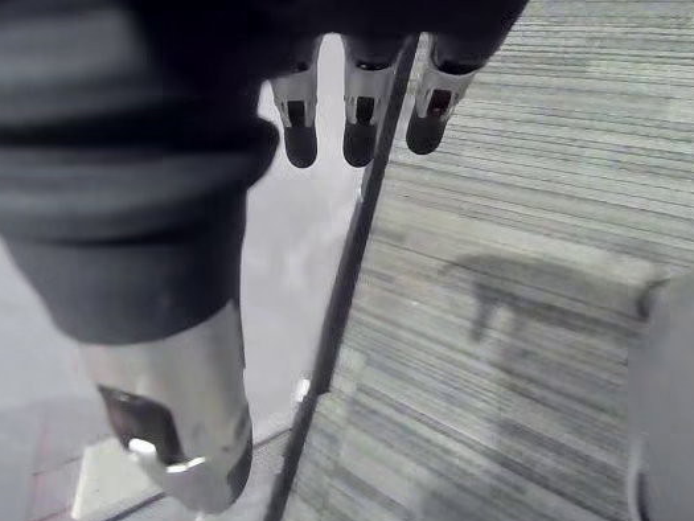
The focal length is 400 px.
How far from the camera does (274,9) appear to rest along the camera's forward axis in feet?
0.156

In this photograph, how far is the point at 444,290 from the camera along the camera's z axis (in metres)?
0.622

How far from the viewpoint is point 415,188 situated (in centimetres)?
65.2

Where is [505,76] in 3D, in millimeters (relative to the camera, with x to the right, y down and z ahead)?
(228, -267, 590)

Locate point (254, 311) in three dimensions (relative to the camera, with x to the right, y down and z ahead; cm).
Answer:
(-12.3, 6.7, 51.7)

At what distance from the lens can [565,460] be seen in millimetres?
534

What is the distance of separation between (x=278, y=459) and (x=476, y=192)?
0.556 meters

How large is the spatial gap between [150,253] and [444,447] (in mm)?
652

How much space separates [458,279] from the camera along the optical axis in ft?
2.009

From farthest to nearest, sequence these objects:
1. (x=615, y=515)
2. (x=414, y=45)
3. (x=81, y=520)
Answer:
(x=414, y=45) → (x=615, y=515) → (x=81, y=520)

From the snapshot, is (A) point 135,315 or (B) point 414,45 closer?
(A) point 135,315

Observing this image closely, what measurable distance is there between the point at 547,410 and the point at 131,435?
591 millimetres

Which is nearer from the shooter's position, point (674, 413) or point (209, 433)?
point (209, 433)

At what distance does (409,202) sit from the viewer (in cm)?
65.8

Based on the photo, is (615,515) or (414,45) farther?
(414,45)

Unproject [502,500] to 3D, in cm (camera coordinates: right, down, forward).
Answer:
(21.6, 33.5, 56.9)

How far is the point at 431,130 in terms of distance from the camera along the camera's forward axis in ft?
0.479

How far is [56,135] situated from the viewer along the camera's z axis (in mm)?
40

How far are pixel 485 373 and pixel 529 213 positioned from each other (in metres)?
0.235

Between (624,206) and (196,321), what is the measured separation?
1.927ft

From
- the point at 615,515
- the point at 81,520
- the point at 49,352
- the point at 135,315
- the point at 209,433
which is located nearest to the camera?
the point at 135,315

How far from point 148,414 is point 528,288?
1.880 ft

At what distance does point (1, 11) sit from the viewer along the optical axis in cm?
3.4
